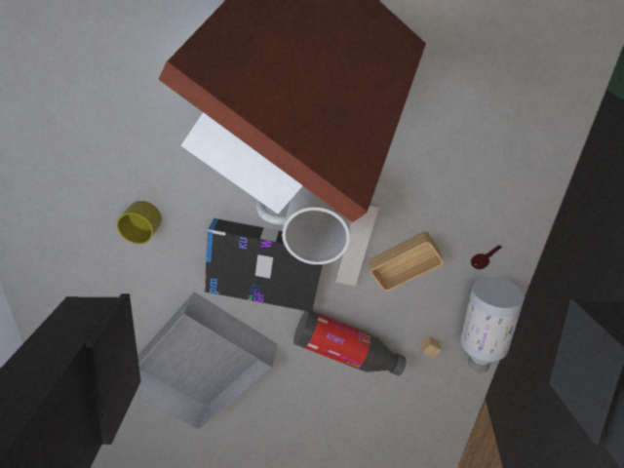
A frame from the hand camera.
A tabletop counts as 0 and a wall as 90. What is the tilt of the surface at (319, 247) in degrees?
90

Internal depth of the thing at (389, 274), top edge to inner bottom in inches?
0.9

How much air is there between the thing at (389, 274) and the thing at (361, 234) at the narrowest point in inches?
0.4

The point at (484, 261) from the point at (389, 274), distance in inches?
4.9

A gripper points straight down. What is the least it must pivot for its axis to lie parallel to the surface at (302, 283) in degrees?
90

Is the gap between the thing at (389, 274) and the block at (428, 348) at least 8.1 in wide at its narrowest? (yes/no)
No

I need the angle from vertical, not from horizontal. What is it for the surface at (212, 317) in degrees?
0

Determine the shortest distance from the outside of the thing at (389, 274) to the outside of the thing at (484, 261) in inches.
1.7

